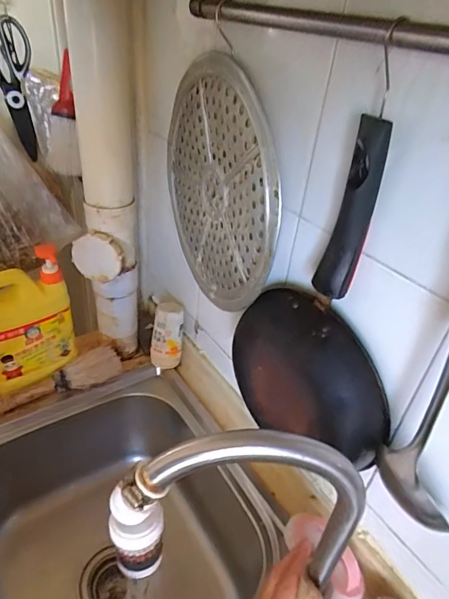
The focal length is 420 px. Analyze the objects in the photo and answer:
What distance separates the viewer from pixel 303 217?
484 mm

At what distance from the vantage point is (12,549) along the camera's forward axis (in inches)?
28.31

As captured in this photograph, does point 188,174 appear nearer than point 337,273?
No

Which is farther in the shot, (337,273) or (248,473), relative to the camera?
(248,473)

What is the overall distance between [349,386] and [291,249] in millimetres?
176

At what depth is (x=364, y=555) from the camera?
52.0cm

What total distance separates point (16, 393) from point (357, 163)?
61.8 cm

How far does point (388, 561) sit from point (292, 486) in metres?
0.15

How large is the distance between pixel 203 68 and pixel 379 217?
0.30 meters

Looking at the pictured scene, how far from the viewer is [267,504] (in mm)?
602

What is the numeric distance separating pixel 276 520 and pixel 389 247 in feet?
1.34

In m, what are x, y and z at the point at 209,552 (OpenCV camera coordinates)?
(-0.027, 0.463, 0.769)

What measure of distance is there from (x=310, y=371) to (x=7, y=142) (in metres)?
0.53

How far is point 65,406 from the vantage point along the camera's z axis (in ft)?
2.29

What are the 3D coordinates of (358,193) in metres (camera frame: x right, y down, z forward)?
(0.122, -0.096, 0.379)

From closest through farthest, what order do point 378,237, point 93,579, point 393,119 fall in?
point 393,119 < point 378,237 < point 93,579

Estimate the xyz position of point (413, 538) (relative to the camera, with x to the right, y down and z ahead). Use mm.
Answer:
(212, 269, 472)

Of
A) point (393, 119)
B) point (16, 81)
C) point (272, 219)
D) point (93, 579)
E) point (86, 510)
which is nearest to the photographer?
point (393, 119)

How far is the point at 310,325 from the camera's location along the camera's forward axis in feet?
1.47

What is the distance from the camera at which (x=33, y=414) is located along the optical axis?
67.6 cm

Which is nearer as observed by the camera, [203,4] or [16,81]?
[203,4]

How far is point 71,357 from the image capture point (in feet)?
2.42

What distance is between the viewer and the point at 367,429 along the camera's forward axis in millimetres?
449
